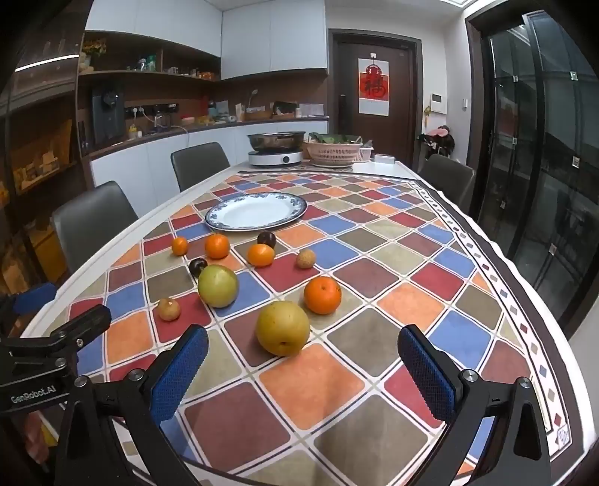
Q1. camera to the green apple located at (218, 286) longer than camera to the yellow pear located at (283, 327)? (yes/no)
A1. yes

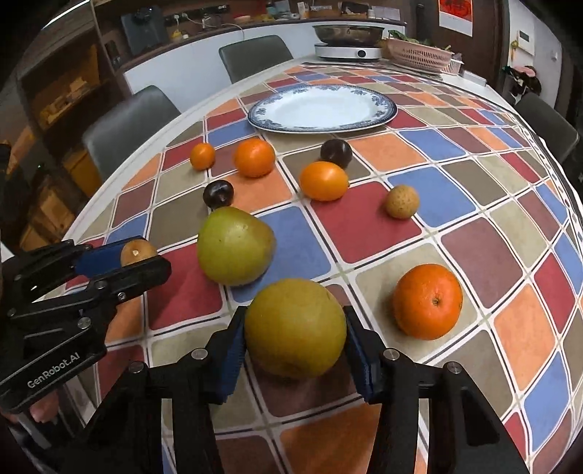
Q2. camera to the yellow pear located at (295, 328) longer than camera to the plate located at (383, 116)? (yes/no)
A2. no

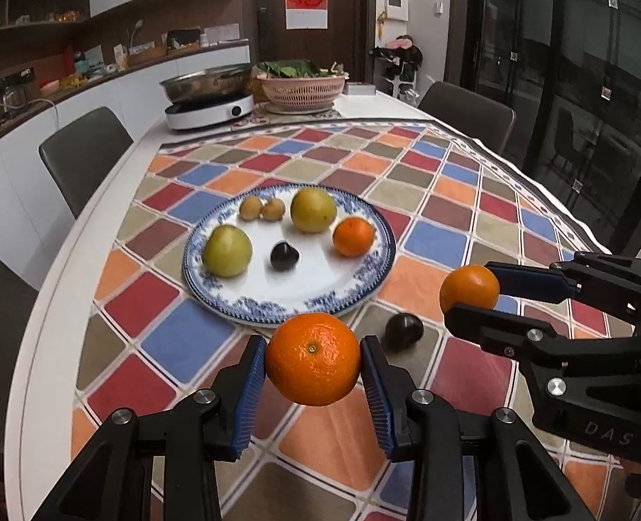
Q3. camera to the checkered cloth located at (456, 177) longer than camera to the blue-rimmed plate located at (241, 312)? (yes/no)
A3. yes

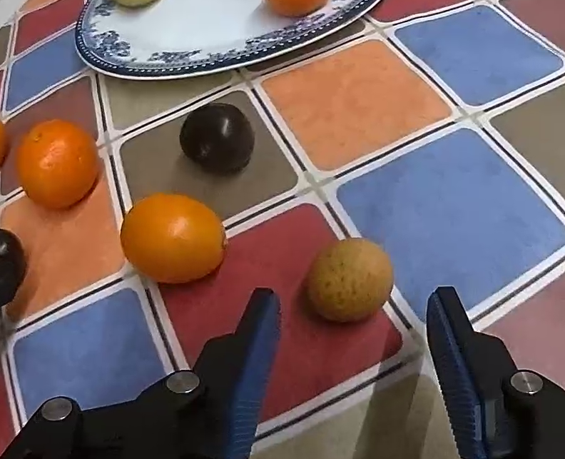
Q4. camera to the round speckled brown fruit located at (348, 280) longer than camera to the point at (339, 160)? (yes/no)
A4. no

